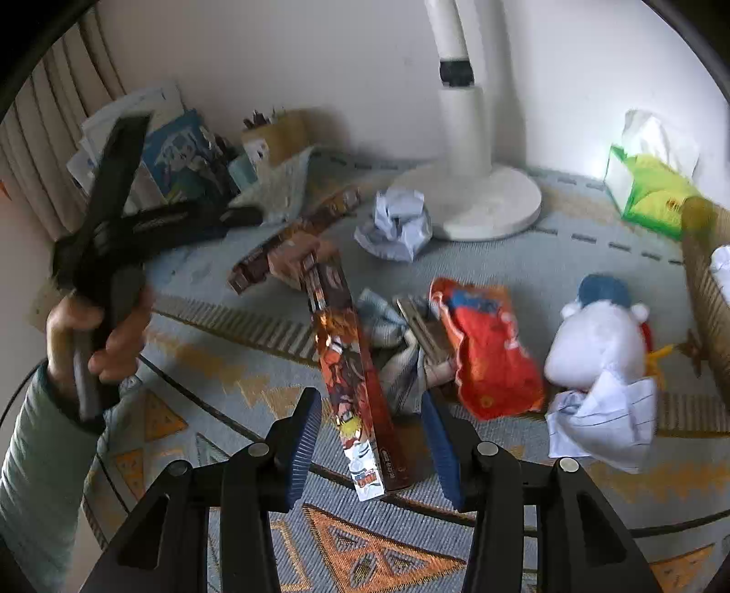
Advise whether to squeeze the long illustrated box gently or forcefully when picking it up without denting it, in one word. Gently
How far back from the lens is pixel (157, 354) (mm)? Approx. 226 mm
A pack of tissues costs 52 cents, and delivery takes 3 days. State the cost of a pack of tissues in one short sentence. A pack of tissues costs 52 cents.
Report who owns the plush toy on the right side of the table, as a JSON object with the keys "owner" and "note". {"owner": null, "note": "The photo can't show who owns the plush toy."}
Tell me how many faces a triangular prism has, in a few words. Five faces
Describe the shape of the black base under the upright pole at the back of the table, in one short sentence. The base is round, but it is white rather than black.
